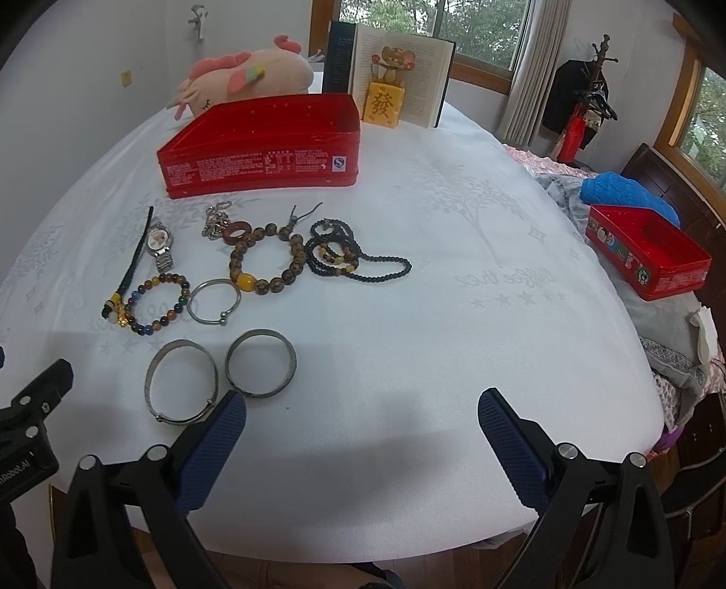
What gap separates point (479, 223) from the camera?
300 millimetres

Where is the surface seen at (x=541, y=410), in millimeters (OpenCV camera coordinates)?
(130, 83, 168)

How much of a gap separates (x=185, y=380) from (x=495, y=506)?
0.217 m

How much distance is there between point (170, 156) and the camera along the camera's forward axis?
0.251 m

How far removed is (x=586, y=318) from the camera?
0.229 meters

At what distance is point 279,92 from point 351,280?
515 mm

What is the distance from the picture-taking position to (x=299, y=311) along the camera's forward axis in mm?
206

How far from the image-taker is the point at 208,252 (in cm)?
24.0

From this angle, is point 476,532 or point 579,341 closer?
point 476,532

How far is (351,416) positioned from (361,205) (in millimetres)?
216

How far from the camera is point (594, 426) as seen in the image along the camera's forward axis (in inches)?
6.23

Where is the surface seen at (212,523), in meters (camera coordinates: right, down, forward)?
(-0.086, 0.128, 0.107)

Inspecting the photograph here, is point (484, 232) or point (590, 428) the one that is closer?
point (590, 428)

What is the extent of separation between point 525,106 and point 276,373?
7.849ft

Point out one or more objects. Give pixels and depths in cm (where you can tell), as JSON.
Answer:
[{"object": "coat stand", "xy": [592, 78]}, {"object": "open book", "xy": [427, 81], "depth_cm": 44.3}]

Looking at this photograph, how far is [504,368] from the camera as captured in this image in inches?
7.43

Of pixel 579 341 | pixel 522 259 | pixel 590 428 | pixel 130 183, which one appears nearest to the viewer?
pixel 590 428

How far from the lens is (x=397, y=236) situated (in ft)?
0.879
